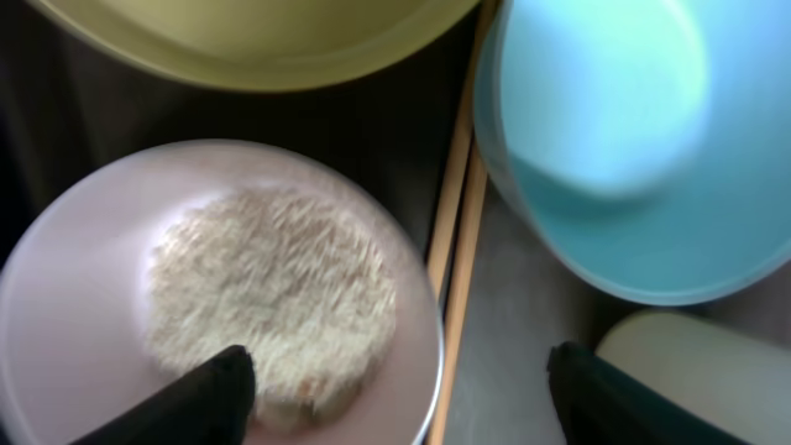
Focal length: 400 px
[request] sideways and vertical correction to aim the gripper at the round yellow plate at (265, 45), in centimetres?
[reply] left: 4.5 centimetres and up: 6.7 centimetres
[request] How far forward until the jaws are level with the round yellow plate, in centimetres?
[reply] approximately 7.9 centimetres
